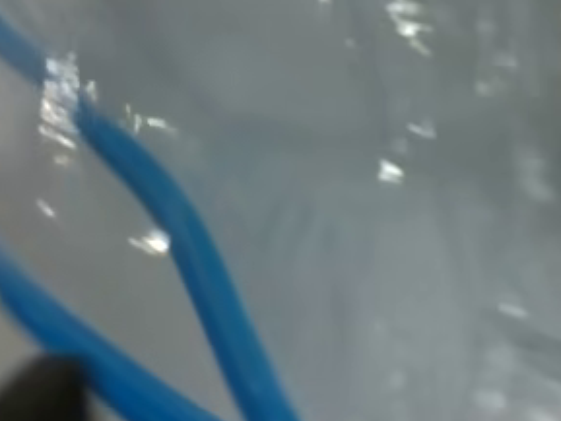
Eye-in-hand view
Prompt: i need the depth for the spot at (x=437, y=187)
Report lengths in cm. Just the number.
Response: 20.3

Prompt: For the log: distance between the spot at (x=437, y=187) and the spot at (x=437, y=41) (cm)? Just the number.
Response: 2.5

Prompt: closest to cam between the spot at (x=556, y=0) and the spot at (x=437, y=41)?
Response: spot at (x=556, y=0)

Prompt: Give an estimate of the distance between the spot at (x=474, y=150) and the spot at (x=447, y=326). Report lengths in cm. Just the number.
Response: 3.2

